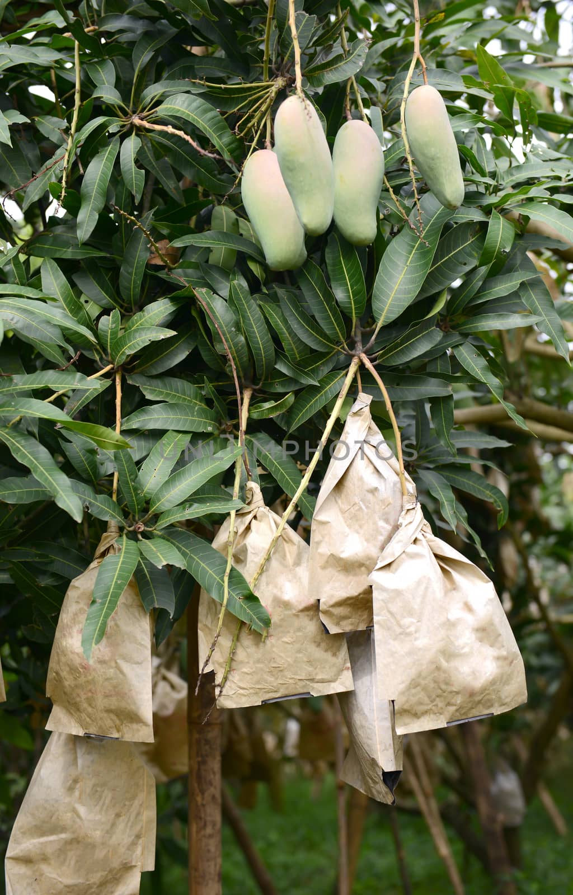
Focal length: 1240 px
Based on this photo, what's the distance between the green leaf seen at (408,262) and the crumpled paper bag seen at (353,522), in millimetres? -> They're about 277 millimetres apart.
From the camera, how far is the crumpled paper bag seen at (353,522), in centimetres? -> Roughly 123.8 centimetres.
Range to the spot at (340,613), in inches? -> Estimated at 48.5 inches.
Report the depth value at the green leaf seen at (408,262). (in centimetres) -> It's 128.7 centimetres away.
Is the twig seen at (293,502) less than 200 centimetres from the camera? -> yes
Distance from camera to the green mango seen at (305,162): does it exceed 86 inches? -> no
